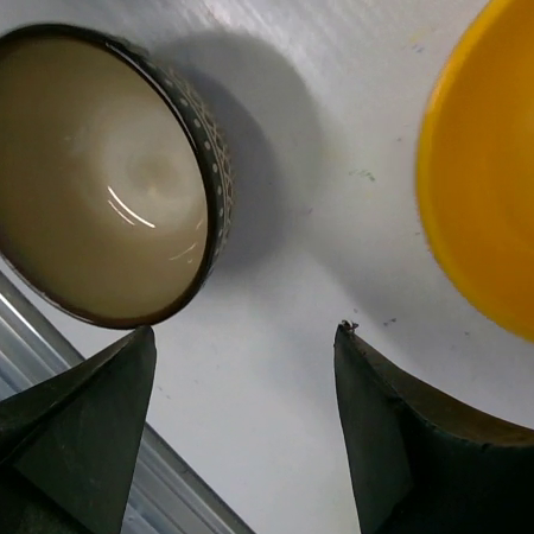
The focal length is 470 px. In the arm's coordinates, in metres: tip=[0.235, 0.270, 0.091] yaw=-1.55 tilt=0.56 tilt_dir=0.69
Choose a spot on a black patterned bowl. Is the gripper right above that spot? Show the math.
Black patterned bowl: pixel (195, 121)
Where the gripper would land: (309, 255)
Gap right in the picture ≈ -0.023 m
Gap up in the picture ≈ 0.063 m
Picture right, in the arm's axes = (cos(yaw), sin(yaw)) = (cos(-1.55), sin(-1.55)) = (0.021, -1.000)
Picture up, in the arm's axes = (-sin(yaw), cos(yaw)) = (1.000, 0.021)
Move = gap right × picture right + gap up × picture up = -0.023 × (0.021, -1.000) + 0.063 × (1.000, 0.021) = (0.063, 0.024) m
Goal = tip + move = (0.235, 0.270) + (0.063, 0.024) = (0.298, 0.294) m
Distance to move = √(0.063² + 0.024²) = 0.067 m
Lined up (within 0.02 m)? 0.067 ≥ 0.02, so no
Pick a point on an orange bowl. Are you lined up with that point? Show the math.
Orange bowl: pixel (522, 183)
Where the gripper would land: (309, 255)
Gap right in the picture ≈ 0.076 m
Gap up in the picture ≈ 0.045 m
Picture right, in the arm's axes = (cos(yaw), sin(yaw)) = (cos(-1.55), sin(-1.55)) = (0.021, -1.000)
Picture up, in the arm's axes = (-sin(yaw), cos(yaw)) = (1.000, 0.021)
Move = gap right × picture right + gap up × picture up = 0.076 × (0.021, -1.000) + 0.045 × (1.000, 0.021) = (0.047, -0.075) m
Goal = tip + move = (0.235, 0.270) + (0.047, -0.075) = (0.282, 0.195) m
Distance to move = √(0.047² + (-0.075)²) = 0.089 m
Lined up (within 0.02 m)? 0.089 ≥ 0.02, so no
